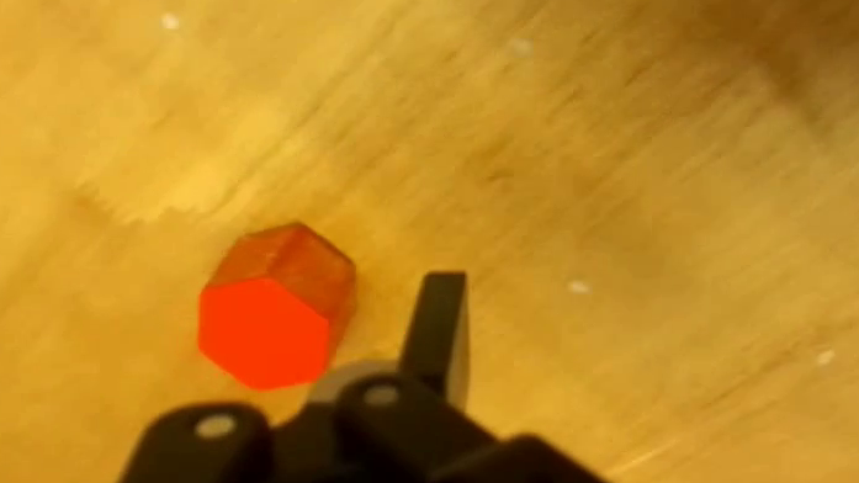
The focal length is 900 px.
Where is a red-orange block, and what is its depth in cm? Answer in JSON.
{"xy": [276, 303], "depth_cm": 23.5}
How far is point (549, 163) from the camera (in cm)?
24.4
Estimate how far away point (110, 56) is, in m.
0.236
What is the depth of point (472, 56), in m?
0.230
